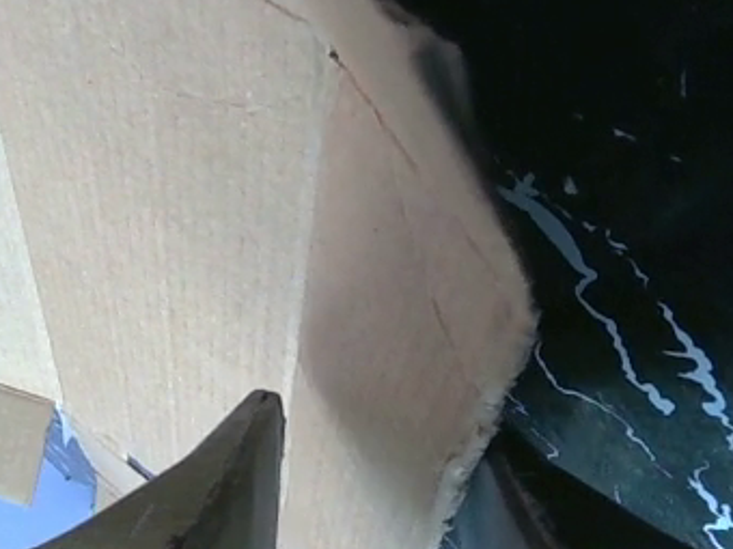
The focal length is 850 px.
quick q: the point at column 522, row 250 farther from cam than the point at column 561, row 532?
a: Yes b: No

a

What is the distance between the camera and the point at column 630, row 227?
a: 100 millimeters b: 68 millimeters c: 214 millimeters d: 146 millimeters

a

Where along the depth axis is the point at column 261, row 162, counting from the camera?
a: 44 millimeters b: 140 millimeters c: 65 millimeters d: 96 millimeters

b

Please compute the straight-line distance between the point at column 397, row 341 and the point at column 522, row 250.
a: 52 millimeters b: 28 millimeters c: 96 millimeters

b

